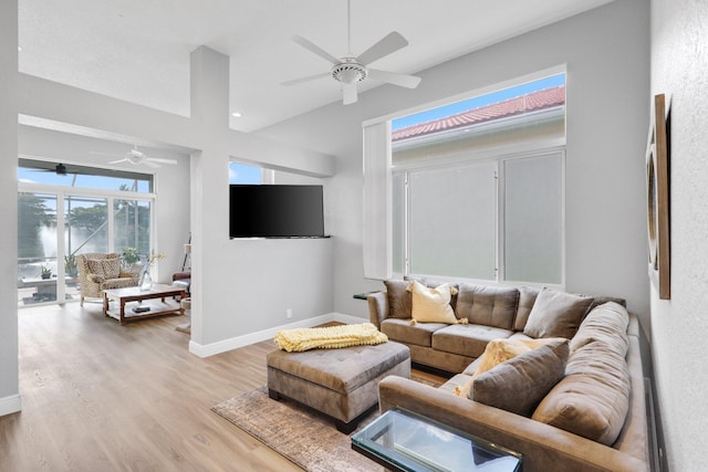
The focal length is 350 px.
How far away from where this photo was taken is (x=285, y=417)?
249cm

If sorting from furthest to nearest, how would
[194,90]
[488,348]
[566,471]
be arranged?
1. [194,90]
2. [488,348]
3. [566,471]

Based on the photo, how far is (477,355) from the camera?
9.57ft

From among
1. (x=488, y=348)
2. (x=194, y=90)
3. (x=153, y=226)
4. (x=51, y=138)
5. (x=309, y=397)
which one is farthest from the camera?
(x=153, y=226)

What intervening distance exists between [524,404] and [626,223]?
7.92 ft

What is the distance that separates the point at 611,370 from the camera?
4.57 feet

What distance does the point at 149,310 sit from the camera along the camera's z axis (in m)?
5.46

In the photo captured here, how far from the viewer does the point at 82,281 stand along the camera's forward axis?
6.20 metres

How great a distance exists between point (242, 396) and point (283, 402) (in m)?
0.36

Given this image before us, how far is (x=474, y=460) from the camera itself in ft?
4.00

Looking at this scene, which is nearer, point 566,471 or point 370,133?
point 566,471

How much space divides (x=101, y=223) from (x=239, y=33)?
17.7 feet

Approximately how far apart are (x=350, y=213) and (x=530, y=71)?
2.73 meters

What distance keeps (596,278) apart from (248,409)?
3.12 m

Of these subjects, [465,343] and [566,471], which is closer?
[566,471]

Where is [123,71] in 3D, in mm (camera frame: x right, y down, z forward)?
(-2820, -2015, 4254)

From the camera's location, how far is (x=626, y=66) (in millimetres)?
2904

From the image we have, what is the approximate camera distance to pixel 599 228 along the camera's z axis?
3.07m

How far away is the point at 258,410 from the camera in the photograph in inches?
101

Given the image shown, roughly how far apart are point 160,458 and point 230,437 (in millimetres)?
395

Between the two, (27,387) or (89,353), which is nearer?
(27,387)

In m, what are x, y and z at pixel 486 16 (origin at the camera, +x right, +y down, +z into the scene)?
(1.23, -2.05, 3.24)

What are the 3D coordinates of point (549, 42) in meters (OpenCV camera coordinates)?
(1.87, -1.85, 3.33)
